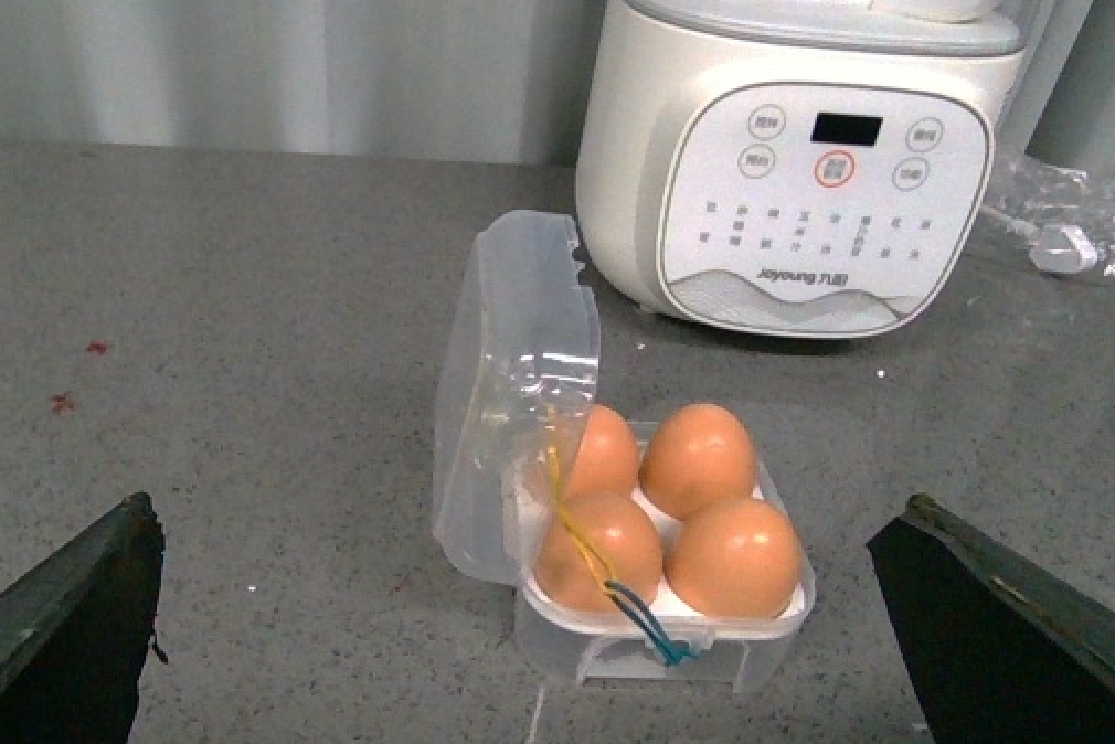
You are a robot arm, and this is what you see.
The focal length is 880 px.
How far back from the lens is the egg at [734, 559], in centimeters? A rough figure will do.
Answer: 27 cm
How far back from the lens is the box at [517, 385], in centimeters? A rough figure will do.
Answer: 23 cm
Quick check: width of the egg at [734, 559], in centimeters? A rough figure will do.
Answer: 4 cm
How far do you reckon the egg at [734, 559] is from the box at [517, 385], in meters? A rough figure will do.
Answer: 0.10 m
